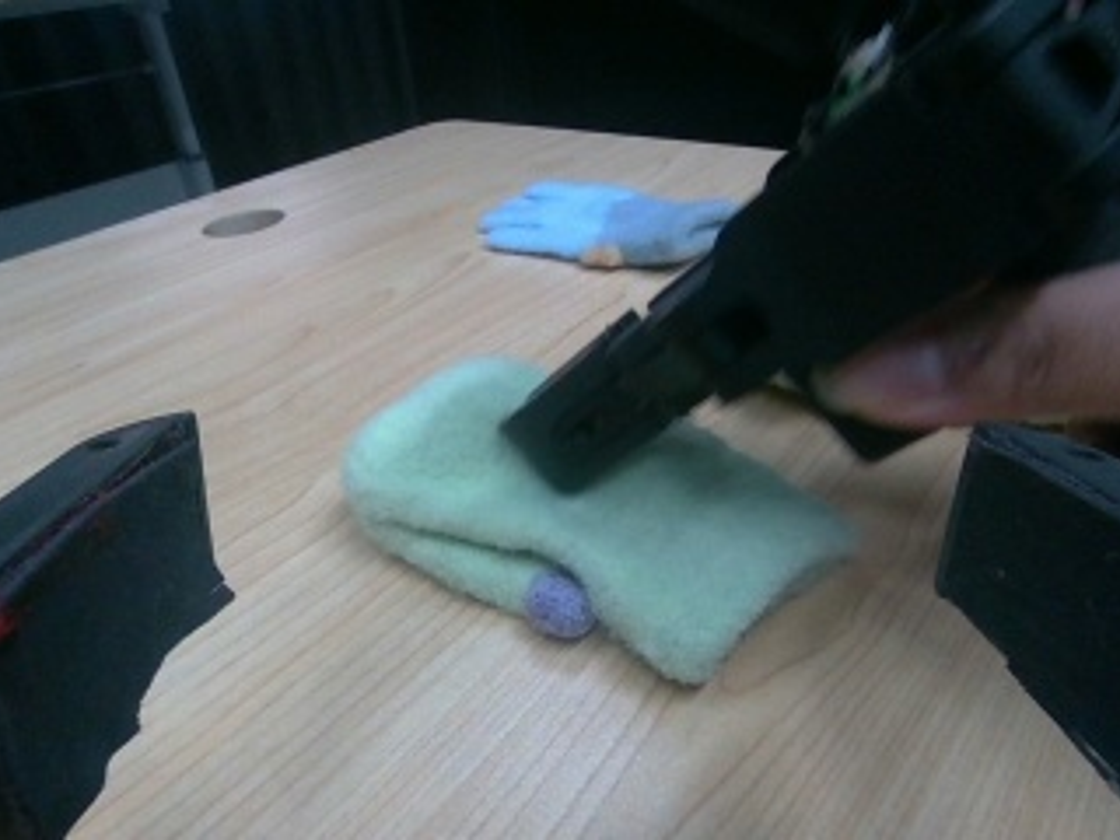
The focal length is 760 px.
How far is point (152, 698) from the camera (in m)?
0.165
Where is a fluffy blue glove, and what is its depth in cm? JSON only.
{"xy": [603, 225], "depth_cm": 35.5}
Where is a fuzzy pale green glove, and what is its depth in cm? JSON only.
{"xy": [677, 551], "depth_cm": 16.2}
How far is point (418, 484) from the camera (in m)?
0.185
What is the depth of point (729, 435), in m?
0.224
